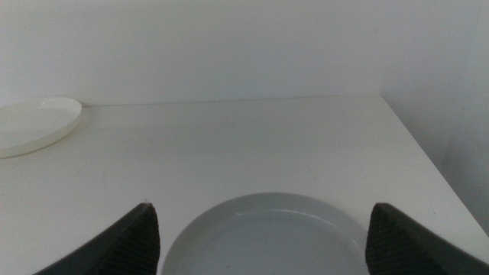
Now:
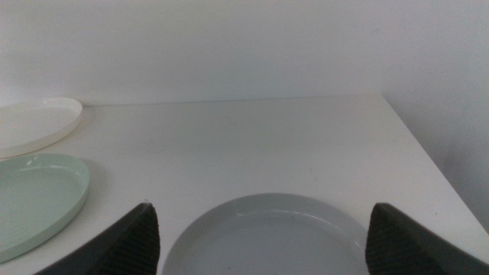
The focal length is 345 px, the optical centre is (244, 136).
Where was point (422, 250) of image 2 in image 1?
on the gripper
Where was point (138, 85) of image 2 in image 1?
[138, 86]
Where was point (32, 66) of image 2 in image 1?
[32, 67]
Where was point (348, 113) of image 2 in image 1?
[347, 113]
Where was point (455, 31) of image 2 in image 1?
[454, 31]
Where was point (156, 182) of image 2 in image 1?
[155, 182]
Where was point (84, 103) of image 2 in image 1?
[83, 103]
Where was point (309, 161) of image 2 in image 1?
[308, 161]
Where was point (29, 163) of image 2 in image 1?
[29, 163]
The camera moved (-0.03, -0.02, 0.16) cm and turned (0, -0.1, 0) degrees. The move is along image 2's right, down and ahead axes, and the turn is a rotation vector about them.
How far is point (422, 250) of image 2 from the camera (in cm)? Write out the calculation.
Same point in image 1: it moves with the camera, so can't triangulate
Depth ≈ 8.5 cm
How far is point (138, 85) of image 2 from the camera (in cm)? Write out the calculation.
Same point in image 1: (138, 86)
Lens distortion: small
Without the rotation = (138, 86) rotated by (0, 0.1, 0) degrees = (139, 86)
Disparity in x = 139 − 138 = 1 px, too small to triangulate
Depth ≈ 63.9 cm
